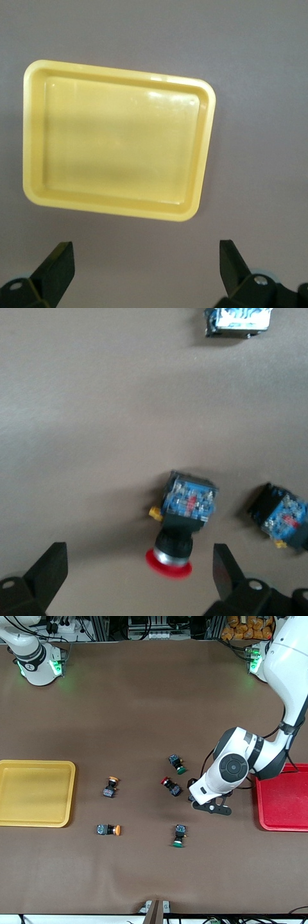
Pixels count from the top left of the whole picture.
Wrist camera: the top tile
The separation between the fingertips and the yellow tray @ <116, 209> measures 31.8cm.
